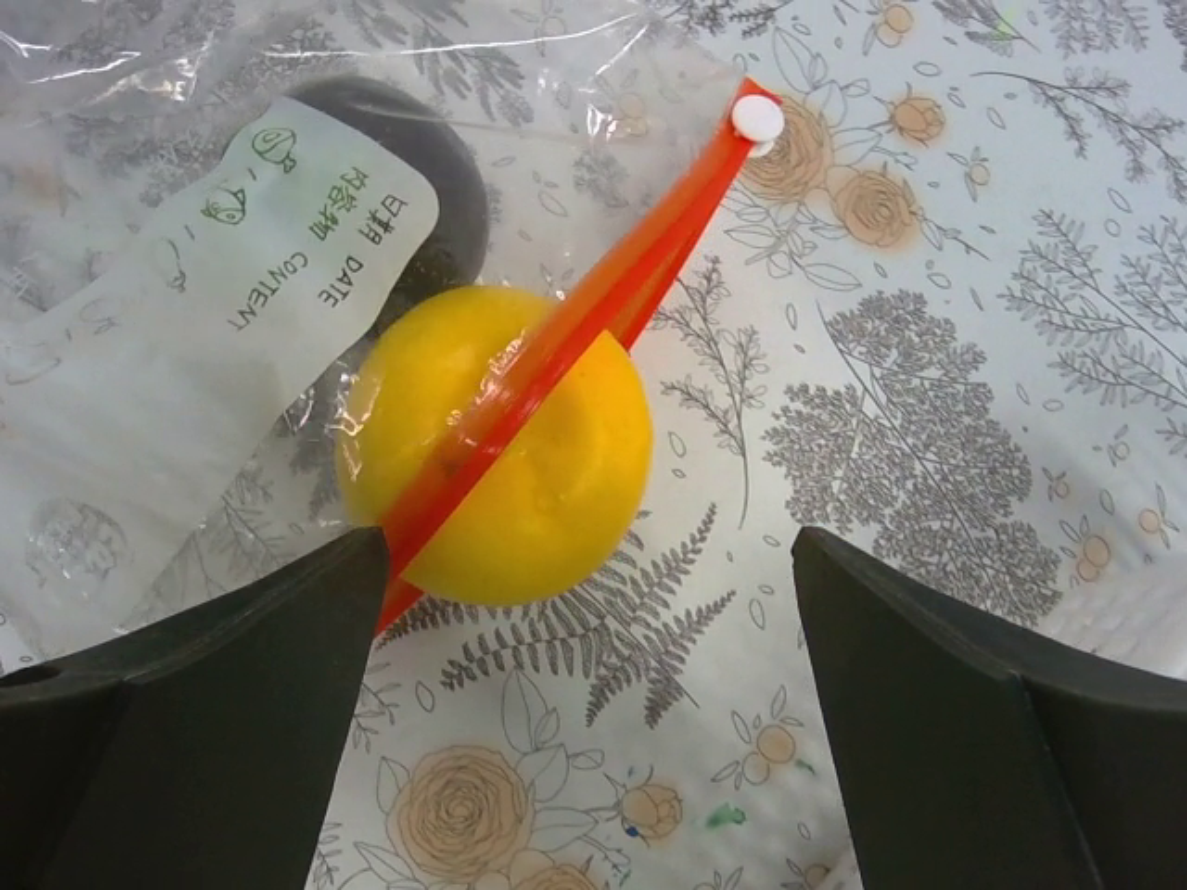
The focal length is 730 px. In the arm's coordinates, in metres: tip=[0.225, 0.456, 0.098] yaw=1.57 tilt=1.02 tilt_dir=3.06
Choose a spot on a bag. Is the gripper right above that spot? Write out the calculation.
Bag: pixel (242, 180)
Where the gripper would land: (580, 548)
Gap right in the image ~ -0.075 m
Gap up in the image ~ 0.078 m
Image right, in the arm's axes = (cos(yaw), sin(yaw)) = (cos(1.57), sin(1.57)) = (0.001, 1.000)
Image up, in the arm's axes = (-sin(yaw), cos(yaw)) = (-1.000, 0.001)
Move = gap right * image right + gap up * image up = -0.075 * (0.001, 1.000) + 0.078 * (-1.000, 0.001) = (-0.078, -0.075) m
Goal = tip + move = (0.225, 0.456) + (-0.078, -0.075) = (0.147, 0.381) m
Distance to move = sqrt((-0.078)**2 + (-0.075)**2) = 0.108 m
Lined up (within 0.02 m)? 0.108 >= 0.02, so no
